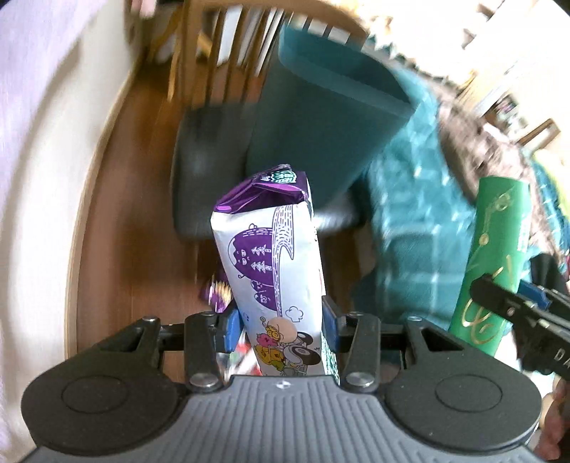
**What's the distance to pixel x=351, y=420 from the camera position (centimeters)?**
4.5 centimeters

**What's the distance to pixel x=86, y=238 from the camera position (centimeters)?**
76.0 centimeters

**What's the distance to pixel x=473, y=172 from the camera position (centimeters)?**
59.3 centimeters

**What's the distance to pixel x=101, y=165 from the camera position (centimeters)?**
88.5 centimeters

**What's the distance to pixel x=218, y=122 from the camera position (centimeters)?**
58.5 centimeters

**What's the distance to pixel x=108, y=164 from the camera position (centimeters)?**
89.6 centimeters

